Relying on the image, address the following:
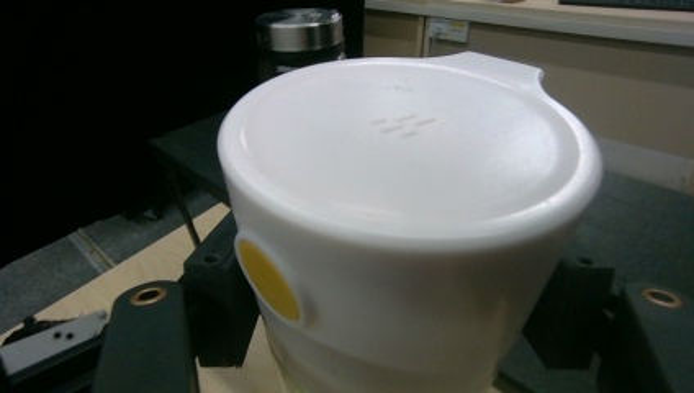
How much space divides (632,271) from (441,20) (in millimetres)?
1556

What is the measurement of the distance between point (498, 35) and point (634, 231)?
4.705ft

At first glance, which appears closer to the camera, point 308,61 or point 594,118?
point 308,61

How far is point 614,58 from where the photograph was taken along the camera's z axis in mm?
1212

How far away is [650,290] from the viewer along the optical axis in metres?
0.066

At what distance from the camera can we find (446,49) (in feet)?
5.091

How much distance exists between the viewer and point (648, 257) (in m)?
0.185

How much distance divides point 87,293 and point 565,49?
60.99 inches

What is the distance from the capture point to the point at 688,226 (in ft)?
0.671

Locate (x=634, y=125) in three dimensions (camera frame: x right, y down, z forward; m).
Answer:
(1.036, -0.255, 1.270)

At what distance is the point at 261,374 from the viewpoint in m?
0.344

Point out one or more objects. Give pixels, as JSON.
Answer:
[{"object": "white lid", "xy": [410, 148]}]

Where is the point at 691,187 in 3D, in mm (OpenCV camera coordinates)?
(1226, -31, 1257)

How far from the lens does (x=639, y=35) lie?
1127 mm

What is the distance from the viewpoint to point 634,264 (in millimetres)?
182

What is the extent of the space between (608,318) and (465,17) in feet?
5.186

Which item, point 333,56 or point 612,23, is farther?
point 612,23

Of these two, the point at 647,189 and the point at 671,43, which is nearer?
the point at 647,189
